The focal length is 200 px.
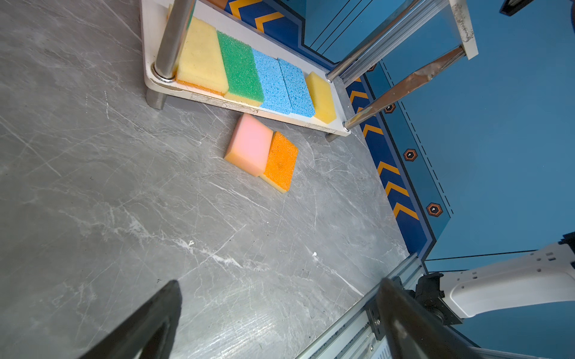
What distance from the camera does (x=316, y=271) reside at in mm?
405

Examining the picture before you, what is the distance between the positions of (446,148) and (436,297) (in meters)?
0.49

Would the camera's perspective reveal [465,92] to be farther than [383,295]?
Yes

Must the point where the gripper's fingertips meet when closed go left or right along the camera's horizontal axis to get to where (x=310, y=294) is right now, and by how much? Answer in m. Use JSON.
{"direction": "right", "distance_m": 0.057}

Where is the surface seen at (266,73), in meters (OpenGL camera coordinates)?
(-0.025, 0.188, -0.394)

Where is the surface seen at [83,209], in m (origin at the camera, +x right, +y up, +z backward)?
(-0.218, -0.035, -0.223)

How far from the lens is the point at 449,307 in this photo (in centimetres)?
38.7

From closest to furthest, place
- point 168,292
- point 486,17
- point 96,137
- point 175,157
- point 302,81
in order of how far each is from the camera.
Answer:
point 168,292 < point 96,137 < point 175,157 < point 302,81 < point 486,17

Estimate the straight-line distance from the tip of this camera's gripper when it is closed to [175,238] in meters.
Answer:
0.23

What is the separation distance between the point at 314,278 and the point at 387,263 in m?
0.32

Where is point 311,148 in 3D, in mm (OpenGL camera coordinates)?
(86, 70, -546)

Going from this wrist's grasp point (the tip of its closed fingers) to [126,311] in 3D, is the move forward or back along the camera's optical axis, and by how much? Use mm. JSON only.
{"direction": "forward", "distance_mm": 123}

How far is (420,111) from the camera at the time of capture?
0.73 m

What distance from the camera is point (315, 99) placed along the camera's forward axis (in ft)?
1.55

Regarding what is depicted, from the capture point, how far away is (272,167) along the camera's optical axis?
1.308ft

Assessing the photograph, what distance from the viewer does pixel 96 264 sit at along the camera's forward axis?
21.5 cm

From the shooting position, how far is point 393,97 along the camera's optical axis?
1.554 ft

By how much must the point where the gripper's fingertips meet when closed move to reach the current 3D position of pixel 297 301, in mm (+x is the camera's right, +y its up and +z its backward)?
(32, -155, -260)

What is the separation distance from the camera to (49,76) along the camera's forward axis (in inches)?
9.64

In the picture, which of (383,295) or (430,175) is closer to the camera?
(383,295)

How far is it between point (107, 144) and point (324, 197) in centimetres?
42.2

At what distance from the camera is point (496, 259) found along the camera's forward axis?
1.948 feet

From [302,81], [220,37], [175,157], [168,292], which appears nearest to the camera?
[168,292]

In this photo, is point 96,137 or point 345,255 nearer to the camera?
point 96,137

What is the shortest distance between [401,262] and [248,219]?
56.1 cm

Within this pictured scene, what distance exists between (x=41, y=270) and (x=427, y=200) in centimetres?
91.4

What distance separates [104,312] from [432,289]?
1.767 feet
